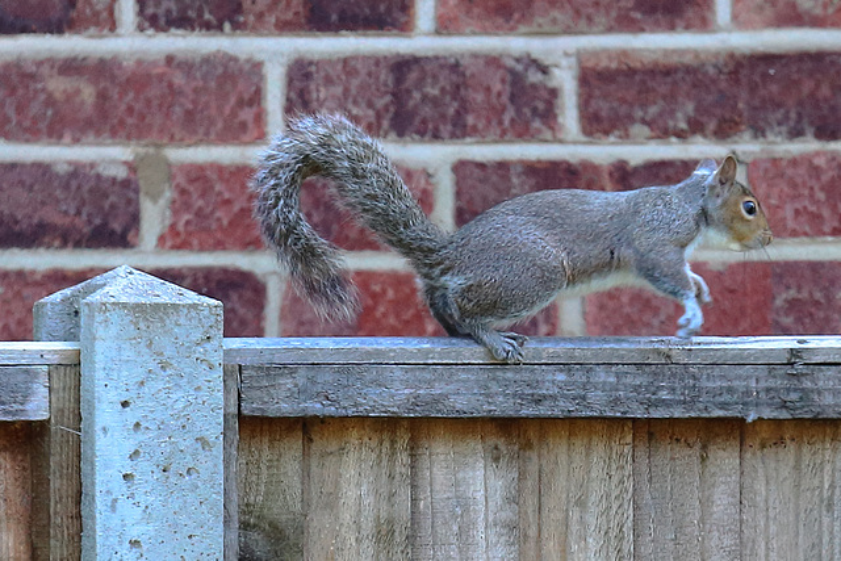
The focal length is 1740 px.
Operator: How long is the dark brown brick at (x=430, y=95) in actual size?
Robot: 21 cm
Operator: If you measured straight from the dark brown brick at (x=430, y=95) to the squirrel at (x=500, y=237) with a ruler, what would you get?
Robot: 21 cm
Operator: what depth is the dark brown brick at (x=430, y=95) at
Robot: 137 cm
